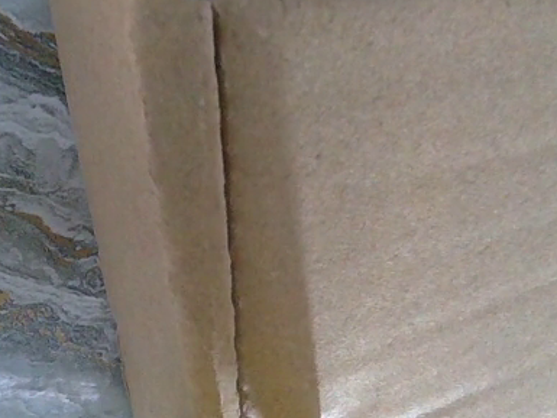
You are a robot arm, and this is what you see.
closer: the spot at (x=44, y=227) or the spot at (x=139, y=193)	spot at (x=139, y=193)
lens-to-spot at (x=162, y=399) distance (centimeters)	10
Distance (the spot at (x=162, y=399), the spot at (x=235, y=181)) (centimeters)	5
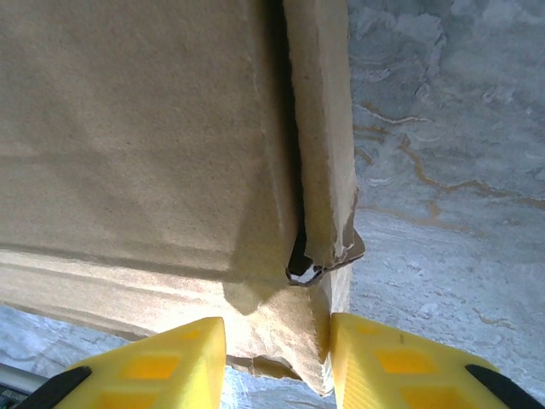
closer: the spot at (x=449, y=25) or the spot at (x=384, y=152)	spot at (x=449, y=25)
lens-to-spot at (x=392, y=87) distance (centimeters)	10
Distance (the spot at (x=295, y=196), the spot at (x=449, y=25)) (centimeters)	7
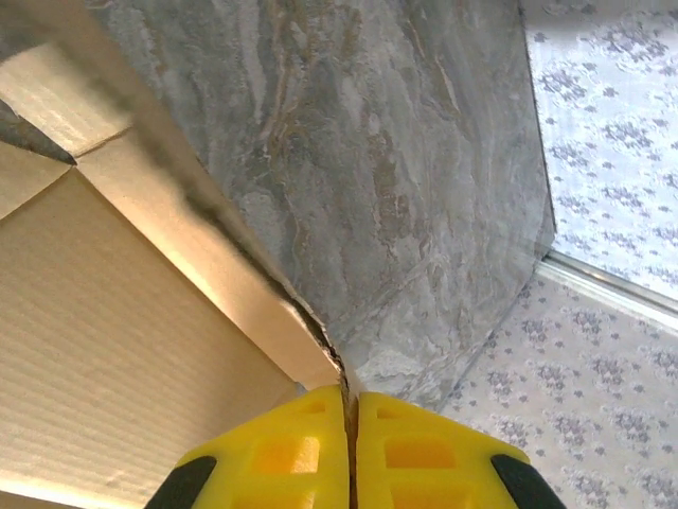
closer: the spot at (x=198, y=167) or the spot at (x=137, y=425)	spot at (x=198, y=167)
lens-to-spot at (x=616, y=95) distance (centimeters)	40
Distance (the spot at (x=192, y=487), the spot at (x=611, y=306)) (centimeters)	83
